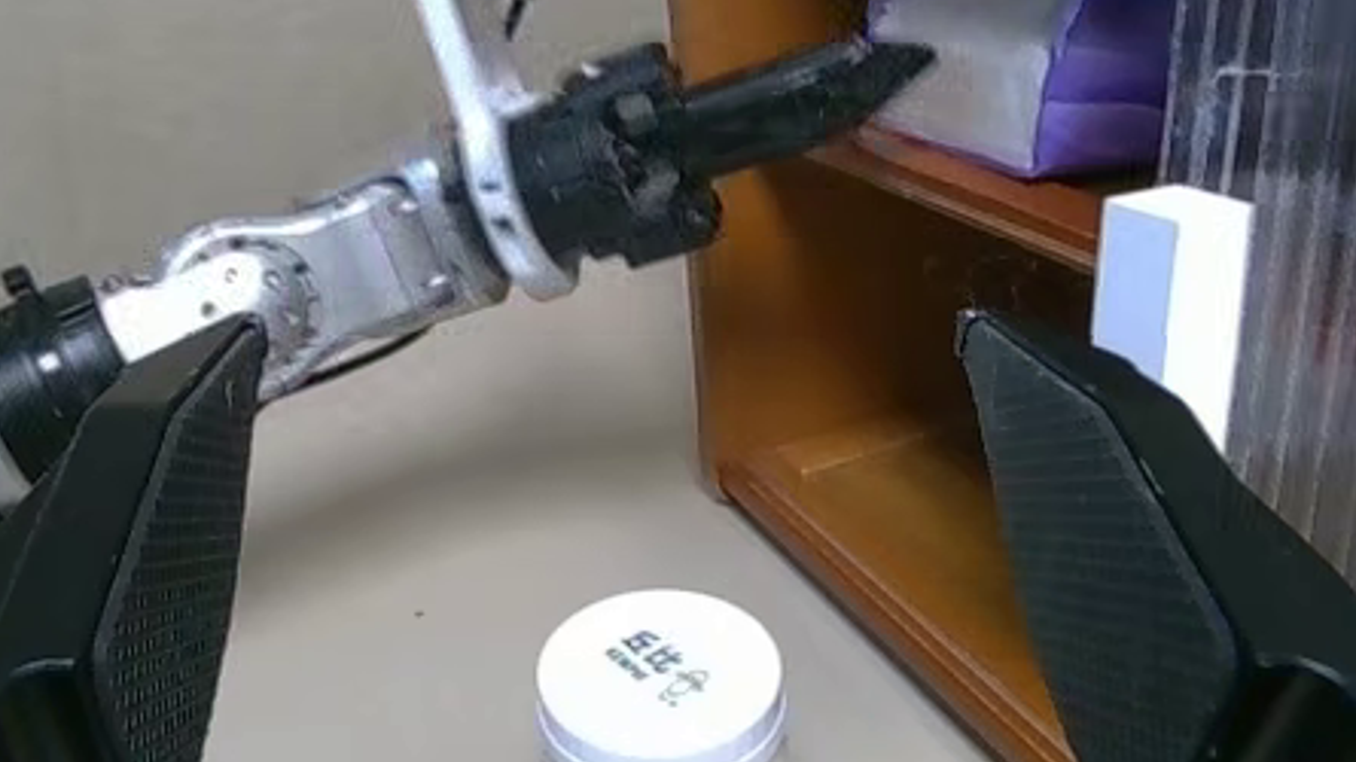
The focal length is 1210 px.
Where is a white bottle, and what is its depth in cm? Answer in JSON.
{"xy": [659, 681], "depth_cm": 26.3}
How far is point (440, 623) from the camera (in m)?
0.421
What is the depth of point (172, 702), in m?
0.081
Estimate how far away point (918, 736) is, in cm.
34.7
